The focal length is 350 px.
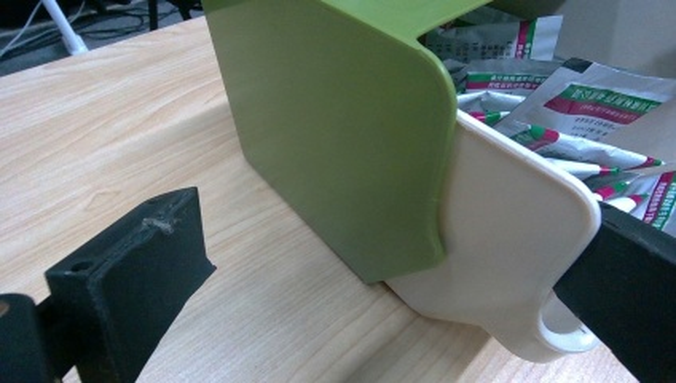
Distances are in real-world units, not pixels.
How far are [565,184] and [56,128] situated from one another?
315 mm

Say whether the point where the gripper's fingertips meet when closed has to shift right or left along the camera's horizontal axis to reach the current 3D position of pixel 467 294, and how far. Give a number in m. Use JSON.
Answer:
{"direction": "right", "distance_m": 0.029}

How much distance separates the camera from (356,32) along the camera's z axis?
0.297 feet

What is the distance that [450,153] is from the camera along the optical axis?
85mm

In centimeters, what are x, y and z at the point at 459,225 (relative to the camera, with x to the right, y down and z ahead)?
(3.1, 0.9, 8.8)

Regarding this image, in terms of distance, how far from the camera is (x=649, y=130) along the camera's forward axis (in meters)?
0.136

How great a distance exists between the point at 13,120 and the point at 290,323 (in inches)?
10.42

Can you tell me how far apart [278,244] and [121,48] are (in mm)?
272

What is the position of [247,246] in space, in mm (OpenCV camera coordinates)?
(-50, 30, 192)

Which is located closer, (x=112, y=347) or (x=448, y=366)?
(x=112, y=347)

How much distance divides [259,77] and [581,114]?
0.451ft

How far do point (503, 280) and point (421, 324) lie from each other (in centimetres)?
8.9

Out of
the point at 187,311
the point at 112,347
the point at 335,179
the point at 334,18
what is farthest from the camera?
the point at 187,311

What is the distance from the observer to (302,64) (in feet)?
0.391

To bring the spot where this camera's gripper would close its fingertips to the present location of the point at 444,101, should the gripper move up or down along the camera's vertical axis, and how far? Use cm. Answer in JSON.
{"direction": "up", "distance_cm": 2.8}

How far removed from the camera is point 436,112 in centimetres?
8.3

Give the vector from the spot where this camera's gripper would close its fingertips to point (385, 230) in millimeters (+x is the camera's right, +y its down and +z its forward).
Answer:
(8, 7, 18)

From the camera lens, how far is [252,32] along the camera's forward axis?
0.135 metres

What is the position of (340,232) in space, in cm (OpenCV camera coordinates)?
(0.1, 1.9, 16.7)

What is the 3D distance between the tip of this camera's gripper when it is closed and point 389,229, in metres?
0.019

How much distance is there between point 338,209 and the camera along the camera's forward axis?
0.508ft

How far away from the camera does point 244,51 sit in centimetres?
15.0

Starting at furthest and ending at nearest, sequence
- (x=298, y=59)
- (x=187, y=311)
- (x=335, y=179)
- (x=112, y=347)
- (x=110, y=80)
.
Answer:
(x=110, y=80) → (x=187, y=311) → (x=335, y=179) → (x=298, y=59) → (x=112, y=347)

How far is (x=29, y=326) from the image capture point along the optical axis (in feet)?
0.168

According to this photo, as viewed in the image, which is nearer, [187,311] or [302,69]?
[302,69]

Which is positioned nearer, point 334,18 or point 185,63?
point 334,18

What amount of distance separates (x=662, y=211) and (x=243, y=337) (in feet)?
0.585
